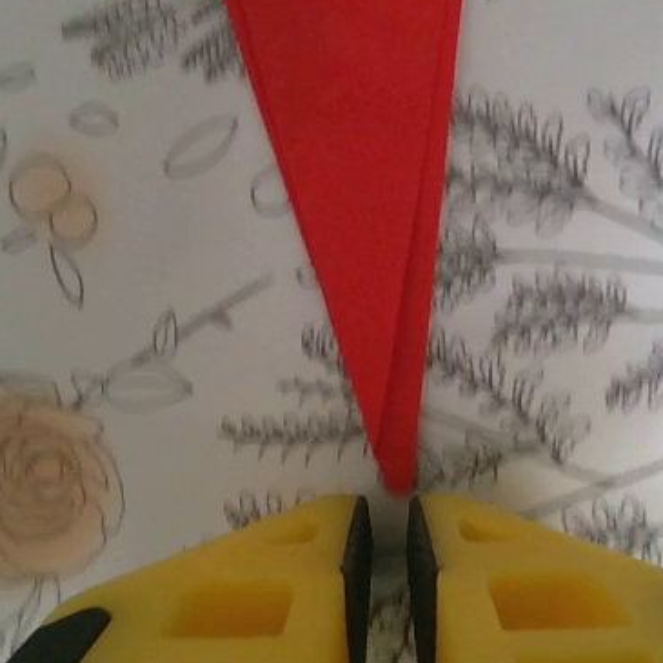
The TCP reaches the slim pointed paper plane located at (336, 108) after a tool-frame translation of 7 millimeters to the left, 51 millimeters up and 20 millimeters forward.
